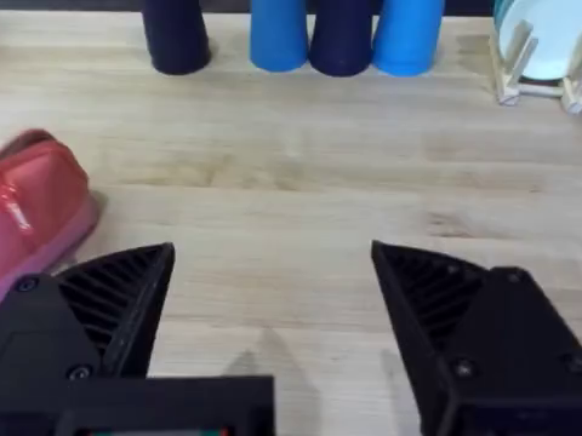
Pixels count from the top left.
### Point (296,67) is how far from the camera in metres?
Around 0.534 metres

### Give the depth of point (217,354) relative to the camera. Report lengths in metres.
Around 0.332 metres

### How far away from the viewer does point (107,171) sit in metres?
Around 0.434 metres

